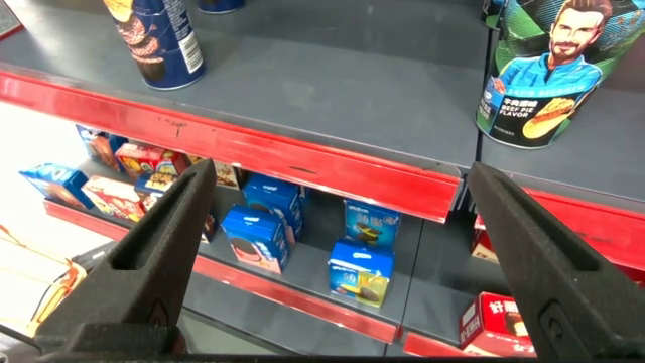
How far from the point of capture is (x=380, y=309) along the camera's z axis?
1.847 feet

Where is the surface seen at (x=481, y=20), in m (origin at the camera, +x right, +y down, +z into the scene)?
(0.188, -0.188, 0.384)

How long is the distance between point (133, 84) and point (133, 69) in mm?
29

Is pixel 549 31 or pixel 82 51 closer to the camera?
pixel 549 31

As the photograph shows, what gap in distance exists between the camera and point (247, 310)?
815mm

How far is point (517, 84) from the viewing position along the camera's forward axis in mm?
224

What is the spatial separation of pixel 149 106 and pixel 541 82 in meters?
0.338

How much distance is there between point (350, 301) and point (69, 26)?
0.577 meters

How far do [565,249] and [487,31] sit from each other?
36.3 cm

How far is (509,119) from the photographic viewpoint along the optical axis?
242 mm

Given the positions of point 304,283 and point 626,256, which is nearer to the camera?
point 626,256

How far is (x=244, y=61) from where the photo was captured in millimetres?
363

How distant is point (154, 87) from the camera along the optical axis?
1.091 ft

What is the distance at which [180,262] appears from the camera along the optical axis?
0.296ft

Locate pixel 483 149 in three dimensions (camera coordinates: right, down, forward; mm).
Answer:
(127, -24, 257)

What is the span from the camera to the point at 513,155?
25.2 cm

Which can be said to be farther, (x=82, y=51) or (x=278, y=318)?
(x=278, y=318)
